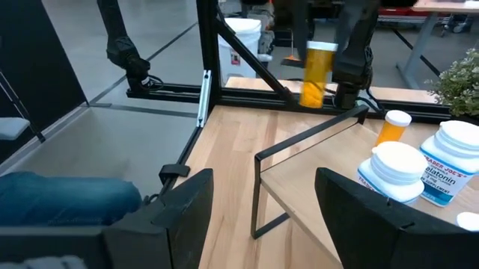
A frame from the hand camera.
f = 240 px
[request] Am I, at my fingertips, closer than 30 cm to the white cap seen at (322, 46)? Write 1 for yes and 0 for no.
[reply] 1
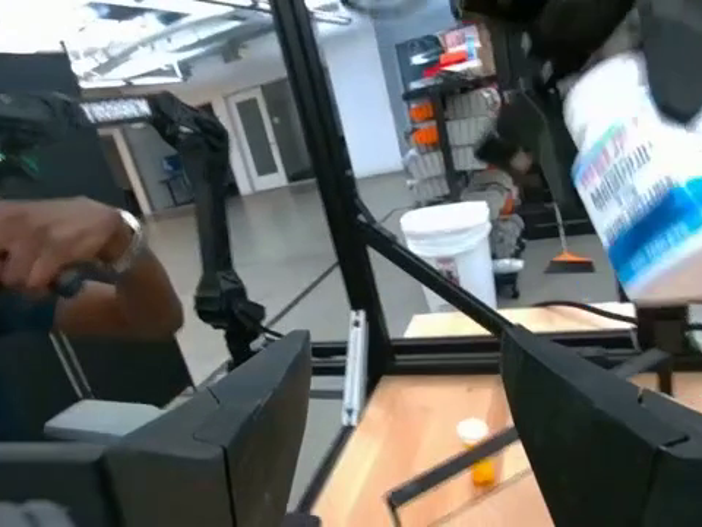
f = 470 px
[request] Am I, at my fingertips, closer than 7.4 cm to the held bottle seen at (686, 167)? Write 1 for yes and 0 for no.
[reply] 0
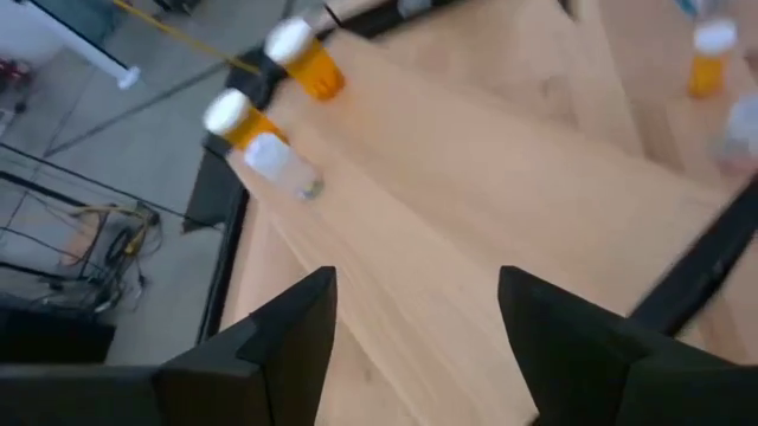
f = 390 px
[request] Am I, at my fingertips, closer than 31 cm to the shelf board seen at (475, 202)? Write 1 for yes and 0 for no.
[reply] 1
